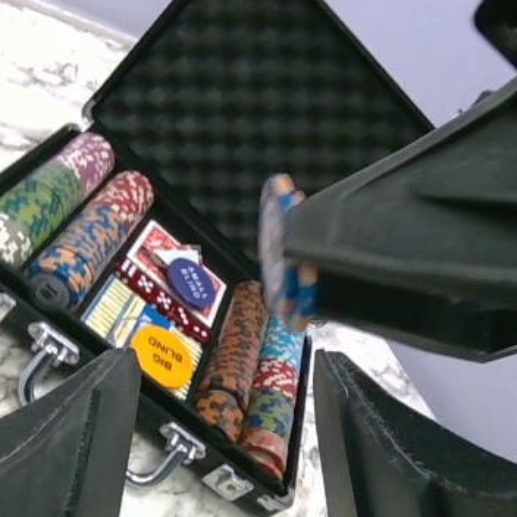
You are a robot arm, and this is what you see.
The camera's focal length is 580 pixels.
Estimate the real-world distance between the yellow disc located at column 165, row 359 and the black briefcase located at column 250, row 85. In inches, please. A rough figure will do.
10in or so.
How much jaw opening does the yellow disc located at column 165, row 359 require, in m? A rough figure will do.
My estimate is 0.05m.
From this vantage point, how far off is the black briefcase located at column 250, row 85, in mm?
485mm.
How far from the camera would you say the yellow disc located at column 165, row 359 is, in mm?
The yellow disc located at column 165, row 359 sits about 393mm away.
